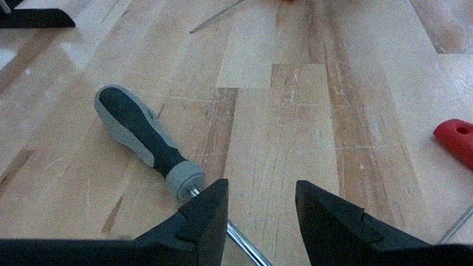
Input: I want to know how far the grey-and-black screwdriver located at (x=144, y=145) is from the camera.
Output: About 15.5 cm.
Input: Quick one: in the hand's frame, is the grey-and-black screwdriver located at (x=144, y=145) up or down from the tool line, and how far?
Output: 0.4 cm up.
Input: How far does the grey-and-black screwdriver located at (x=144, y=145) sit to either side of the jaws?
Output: 6.7 cm to the left.
